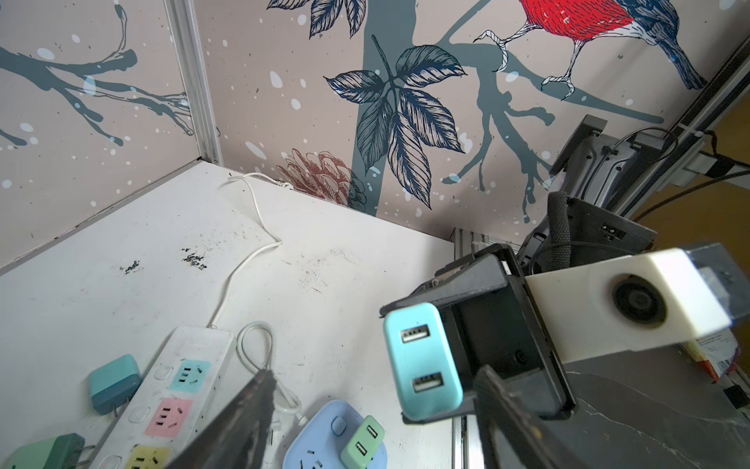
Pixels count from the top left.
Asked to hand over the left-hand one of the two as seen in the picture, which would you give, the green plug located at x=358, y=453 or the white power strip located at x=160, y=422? the white power strip
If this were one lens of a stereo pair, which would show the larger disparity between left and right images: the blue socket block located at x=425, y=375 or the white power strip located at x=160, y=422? the blue socket block
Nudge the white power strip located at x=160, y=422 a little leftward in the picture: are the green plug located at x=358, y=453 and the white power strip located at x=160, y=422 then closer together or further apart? further apart
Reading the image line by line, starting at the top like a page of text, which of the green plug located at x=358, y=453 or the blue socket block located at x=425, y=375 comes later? the green plug
